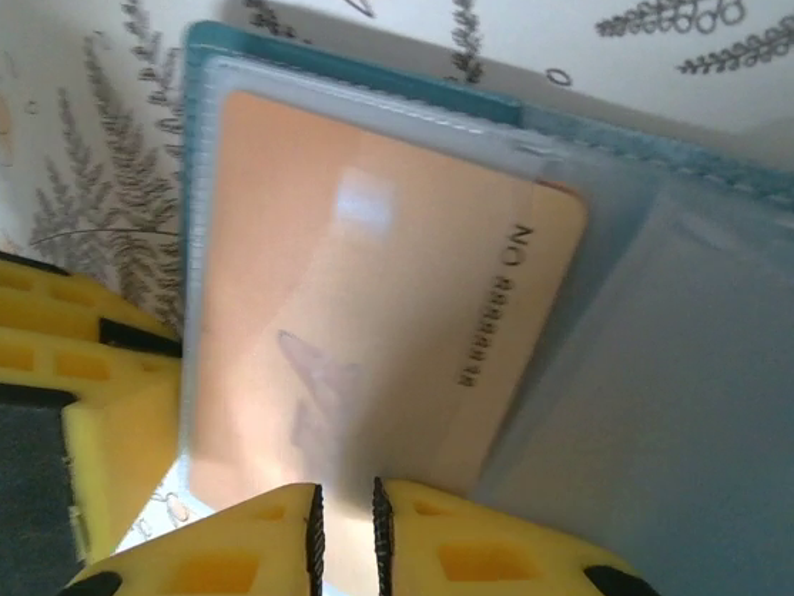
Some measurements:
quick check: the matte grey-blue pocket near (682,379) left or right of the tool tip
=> right
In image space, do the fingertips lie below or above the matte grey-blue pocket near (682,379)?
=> below
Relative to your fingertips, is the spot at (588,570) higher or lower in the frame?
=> lower
